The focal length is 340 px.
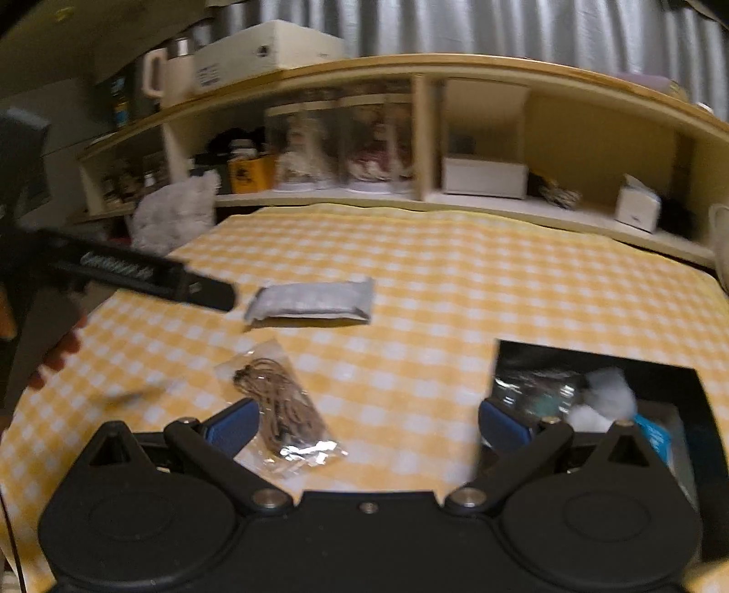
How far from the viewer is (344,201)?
0.674m

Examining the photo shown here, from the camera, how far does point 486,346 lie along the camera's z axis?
33.5 cm

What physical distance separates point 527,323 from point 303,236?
384 millimetres

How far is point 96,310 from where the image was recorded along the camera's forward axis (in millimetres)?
395

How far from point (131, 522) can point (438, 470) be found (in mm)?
233

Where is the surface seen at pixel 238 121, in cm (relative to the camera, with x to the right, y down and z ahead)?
(-40.0, -58.3, 83.7)

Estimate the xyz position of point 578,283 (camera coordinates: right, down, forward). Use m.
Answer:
(0.290, -0.046, 0.412)

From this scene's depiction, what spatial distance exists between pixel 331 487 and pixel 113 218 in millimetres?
1459

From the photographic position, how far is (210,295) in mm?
185

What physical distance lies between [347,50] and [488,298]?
83.0cm

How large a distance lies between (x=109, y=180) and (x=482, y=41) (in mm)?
1473

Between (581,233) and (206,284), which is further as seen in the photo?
(581,233)

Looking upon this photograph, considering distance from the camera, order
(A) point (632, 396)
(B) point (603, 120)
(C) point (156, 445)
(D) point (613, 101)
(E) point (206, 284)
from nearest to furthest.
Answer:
(C) point (156, 445), (E) point (206, 284), (A) point (632, 396), (D) point (613, 101), (B) point (603, 120)

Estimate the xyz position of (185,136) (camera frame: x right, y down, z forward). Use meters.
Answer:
(-0.535, -0.514, 0.759)

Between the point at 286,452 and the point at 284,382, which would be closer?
the point at 286,452

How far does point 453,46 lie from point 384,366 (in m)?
0.847

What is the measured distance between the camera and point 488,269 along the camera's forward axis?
1.480 ft

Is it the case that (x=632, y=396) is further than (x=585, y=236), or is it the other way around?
(x=585, y=236)

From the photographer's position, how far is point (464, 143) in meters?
0.752

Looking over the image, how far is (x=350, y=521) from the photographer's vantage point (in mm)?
50

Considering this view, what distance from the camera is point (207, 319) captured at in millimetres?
383

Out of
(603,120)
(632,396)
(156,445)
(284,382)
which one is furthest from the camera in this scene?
(603,120)

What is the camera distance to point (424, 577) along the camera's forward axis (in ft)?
0.123
